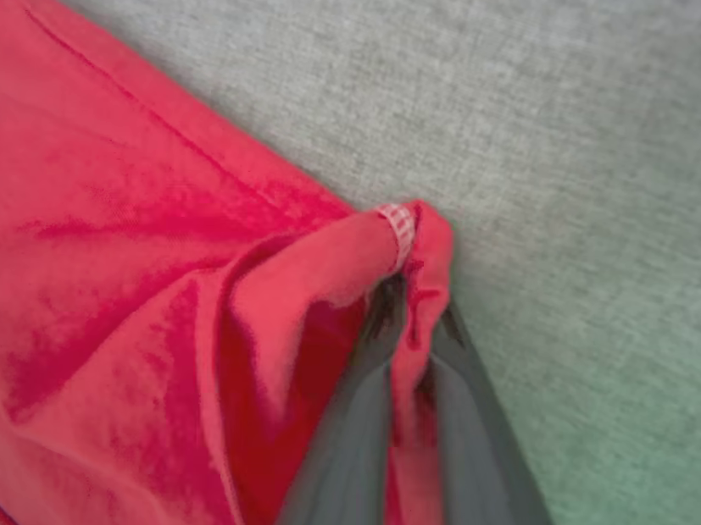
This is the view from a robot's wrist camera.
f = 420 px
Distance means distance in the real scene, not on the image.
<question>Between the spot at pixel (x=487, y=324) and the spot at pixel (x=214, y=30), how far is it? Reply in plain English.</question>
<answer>They're about 3.6 inches apart.</answer>
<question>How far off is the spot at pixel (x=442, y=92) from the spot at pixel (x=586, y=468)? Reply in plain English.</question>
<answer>Somewhere around 3.5 inches.</answer>
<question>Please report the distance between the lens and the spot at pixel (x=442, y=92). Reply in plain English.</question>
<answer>Somewhere near 3.2 inches.</answer>
